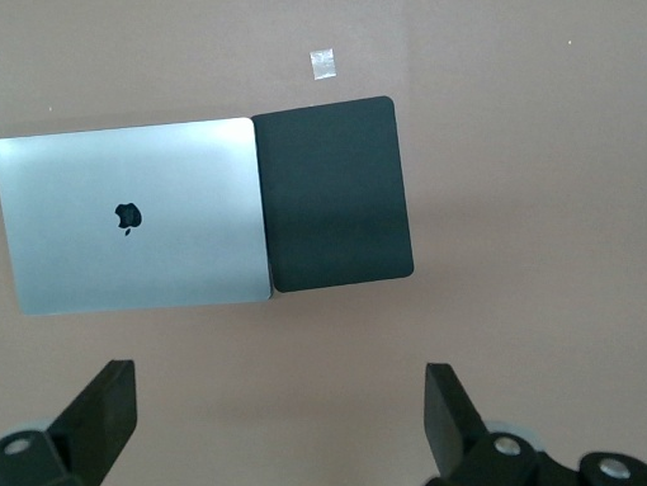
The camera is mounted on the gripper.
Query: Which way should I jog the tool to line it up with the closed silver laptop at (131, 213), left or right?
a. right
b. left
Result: b
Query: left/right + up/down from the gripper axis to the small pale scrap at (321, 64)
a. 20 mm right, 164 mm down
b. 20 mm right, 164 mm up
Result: b
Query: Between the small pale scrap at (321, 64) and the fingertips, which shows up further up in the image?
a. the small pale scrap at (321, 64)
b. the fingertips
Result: a
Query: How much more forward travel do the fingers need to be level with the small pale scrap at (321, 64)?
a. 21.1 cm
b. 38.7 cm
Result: b
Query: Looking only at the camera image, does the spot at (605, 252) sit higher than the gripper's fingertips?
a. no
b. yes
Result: b
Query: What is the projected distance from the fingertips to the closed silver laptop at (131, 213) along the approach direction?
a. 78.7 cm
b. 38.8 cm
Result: b
